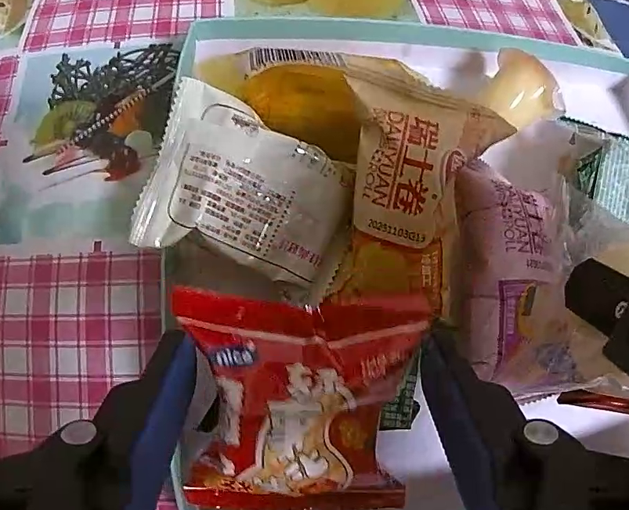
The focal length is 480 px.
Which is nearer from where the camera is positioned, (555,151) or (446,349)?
(446,349)

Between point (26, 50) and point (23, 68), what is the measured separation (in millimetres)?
14

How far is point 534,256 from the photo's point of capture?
17.9 centimetres

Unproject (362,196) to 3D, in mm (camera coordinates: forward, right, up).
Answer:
(169, 17, 21)

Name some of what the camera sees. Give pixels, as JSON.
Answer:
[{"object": "box", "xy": [582, 47]}]

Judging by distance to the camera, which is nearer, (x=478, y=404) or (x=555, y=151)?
(x=478, y=404)

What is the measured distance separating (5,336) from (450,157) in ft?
0.65

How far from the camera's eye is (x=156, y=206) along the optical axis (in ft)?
0.56

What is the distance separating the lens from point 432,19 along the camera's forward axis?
0.27 m

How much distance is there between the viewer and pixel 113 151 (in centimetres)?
21.7

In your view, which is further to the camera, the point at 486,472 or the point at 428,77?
the point at 428,77

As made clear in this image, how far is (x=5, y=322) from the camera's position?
183 mm

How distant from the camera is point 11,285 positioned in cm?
18.9

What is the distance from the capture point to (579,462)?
0.216ft

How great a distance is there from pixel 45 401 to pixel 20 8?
24.4 centimetres

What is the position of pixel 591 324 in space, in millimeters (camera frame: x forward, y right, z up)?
(133, 88, -23)

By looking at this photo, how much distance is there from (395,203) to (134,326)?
119mm

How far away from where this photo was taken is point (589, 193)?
0.19 m
